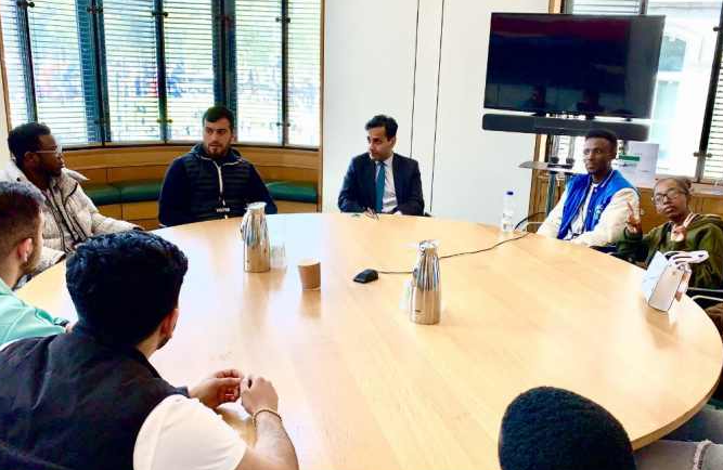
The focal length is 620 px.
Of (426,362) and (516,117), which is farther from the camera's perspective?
(516,117)

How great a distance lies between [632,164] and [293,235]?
112 inches

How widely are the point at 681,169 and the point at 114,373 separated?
5.04 m

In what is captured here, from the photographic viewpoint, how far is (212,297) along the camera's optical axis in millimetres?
2118

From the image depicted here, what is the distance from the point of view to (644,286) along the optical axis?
87.5 inches

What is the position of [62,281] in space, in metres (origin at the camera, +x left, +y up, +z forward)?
(1.06, -0.16, 2.21)

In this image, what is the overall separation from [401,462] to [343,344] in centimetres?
57

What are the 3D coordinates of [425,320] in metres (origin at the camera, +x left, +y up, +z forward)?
(-0.20, -0.27, 1.94)

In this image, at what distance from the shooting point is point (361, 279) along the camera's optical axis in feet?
7.54

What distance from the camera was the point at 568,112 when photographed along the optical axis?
4.53 metres

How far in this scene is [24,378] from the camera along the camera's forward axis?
1.03 meters

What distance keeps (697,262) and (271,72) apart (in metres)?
4.56

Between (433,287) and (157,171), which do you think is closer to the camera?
(433,287)

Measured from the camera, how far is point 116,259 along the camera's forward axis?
1.08 meters

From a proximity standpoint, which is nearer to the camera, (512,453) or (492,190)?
(512,453)

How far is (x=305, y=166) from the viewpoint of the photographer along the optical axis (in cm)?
612

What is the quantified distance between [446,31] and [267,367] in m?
3.90

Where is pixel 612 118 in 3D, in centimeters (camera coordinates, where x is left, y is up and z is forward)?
(-187, 87, 453)

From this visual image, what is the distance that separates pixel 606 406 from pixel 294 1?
5237 mm

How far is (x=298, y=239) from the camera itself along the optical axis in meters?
2.84

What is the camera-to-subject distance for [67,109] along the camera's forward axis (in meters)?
5.44

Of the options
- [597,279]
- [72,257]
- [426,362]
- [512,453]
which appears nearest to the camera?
[512,453]

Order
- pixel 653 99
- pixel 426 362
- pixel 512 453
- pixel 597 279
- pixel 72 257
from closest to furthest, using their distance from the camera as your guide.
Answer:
1. pixel 512 453
2. pixel 72 257
3. pixel 426 362
4. pixel 597 279
5. pixel 653 99
